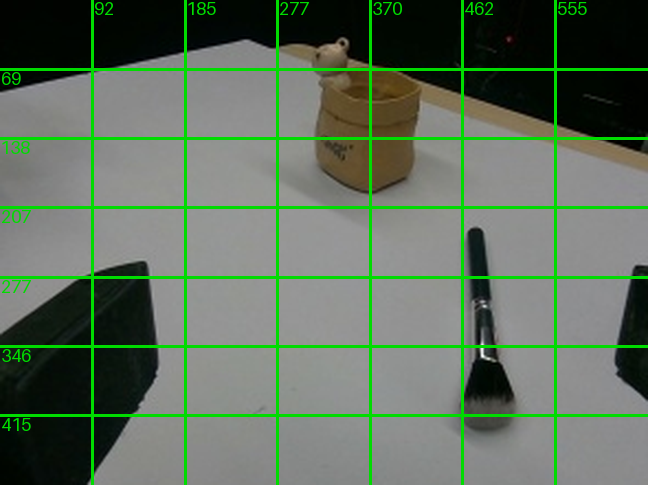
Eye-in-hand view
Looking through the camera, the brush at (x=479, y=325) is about 257 mm away.
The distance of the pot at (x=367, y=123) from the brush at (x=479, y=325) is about 167 mm.
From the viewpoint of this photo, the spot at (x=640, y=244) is 331 mm away.
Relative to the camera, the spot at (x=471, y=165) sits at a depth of 424 mm.
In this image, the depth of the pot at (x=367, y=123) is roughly 346 mm.
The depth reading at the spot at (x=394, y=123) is 349 mm.
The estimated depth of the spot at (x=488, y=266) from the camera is 312 mm.
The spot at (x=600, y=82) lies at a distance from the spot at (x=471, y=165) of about 1799 mm.
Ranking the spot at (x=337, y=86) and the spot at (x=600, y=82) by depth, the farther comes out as the spot at (x=600, y=82).
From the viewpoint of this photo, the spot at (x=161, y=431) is 220 mm away.
